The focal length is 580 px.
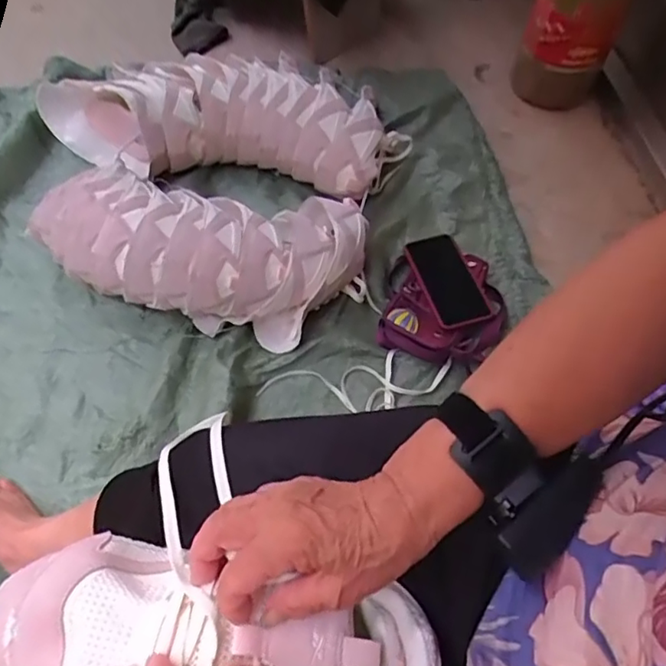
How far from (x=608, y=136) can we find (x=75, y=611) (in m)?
1.18

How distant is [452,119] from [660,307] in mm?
881

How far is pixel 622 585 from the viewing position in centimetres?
27.3

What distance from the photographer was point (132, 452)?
2.393 feet

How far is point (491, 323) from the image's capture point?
0.82 meters

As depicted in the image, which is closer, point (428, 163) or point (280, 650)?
point (280, 650)

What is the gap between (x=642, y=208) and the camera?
103.4 centimetres

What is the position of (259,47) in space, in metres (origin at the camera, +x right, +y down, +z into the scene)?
(-0.151, -0.583, 1.172)

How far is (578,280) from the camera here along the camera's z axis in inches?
12.17

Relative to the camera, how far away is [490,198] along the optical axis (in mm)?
979

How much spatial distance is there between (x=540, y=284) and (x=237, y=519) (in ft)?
2.31

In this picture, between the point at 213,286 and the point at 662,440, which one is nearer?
the point at 662,440

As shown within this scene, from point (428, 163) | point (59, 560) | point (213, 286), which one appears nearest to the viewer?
point (59, 560)

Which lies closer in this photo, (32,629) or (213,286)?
(32,629)

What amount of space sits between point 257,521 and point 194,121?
739 mm

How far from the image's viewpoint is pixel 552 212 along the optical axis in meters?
1.03

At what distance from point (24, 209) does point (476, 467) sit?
88.3 centimetres

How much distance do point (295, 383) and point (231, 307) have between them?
14.3cm

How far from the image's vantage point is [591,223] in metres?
1.03

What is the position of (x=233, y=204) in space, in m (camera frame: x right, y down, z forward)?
(-0.137, -0.176, 0.789)

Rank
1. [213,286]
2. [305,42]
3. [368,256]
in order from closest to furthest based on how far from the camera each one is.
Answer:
[213,286] → [368,256] → [305,42]

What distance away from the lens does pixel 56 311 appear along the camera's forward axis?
845 mm

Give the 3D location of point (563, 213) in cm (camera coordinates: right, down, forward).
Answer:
(41.4, -21.4, 103.2)
